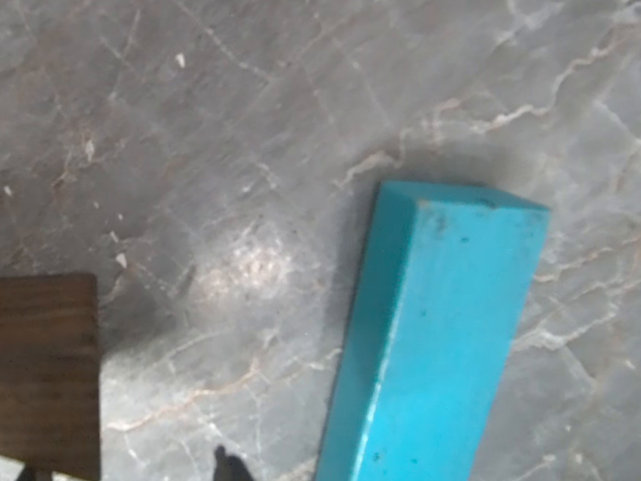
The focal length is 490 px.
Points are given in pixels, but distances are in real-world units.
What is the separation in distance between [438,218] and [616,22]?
5.9cm

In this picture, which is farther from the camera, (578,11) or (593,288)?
(593,288)

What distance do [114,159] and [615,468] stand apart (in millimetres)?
165

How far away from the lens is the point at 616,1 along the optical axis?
12.9 cm

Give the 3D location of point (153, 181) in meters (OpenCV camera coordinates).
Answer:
(-0.034, -0.011, 0.099)

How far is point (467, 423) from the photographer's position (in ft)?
0.43

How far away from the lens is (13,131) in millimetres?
83

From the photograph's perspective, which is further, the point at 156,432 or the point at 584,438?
the point at 584,438

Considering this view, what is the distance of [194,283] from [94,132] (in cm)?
3.9

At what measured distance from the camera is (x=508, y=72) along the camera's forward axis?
0.409ft

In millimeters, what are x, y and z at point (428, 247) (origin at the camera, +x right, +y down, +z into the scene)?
(19, 1, 113)

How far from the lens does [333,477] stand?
0.436ft

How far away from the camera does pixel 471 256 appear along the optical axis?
11.7 cm

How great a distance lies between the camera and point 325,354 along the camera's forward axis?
0.13m

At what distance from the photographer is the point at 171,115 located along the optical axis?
9.6 centimetres

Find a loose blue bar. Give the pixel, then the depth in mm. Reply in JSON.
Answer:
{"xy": [431, 380], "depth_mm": 125}

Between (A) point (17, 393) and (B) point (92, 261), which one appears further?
(B) point (92, 261)
